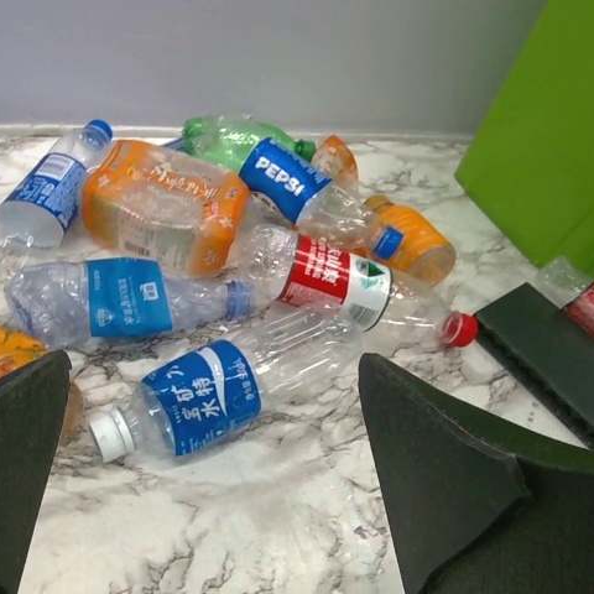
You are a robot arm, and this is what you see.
width (the blue label at (x=204, y=390))	2.5 in.
direct distance the bottle at (x=67, y=303)–the blue label at (x=204, y=390)	5.1 in.
the bottle at (x=67, y=303) longest visible dimension	6.7 in.
